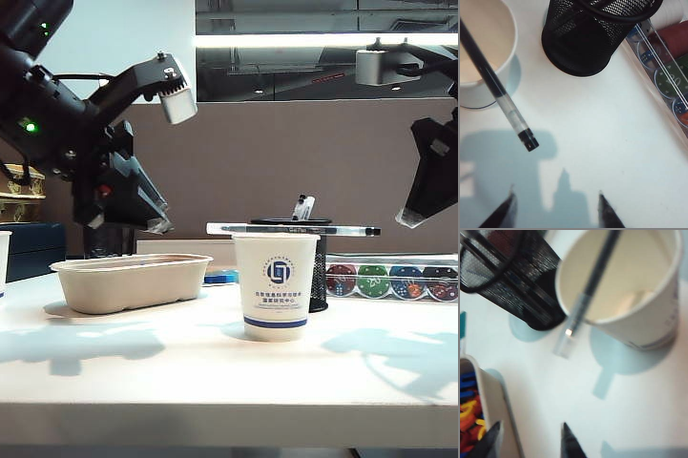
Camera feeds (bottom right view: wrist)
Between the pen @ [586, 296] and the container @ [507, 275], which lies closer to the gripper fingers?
the pen
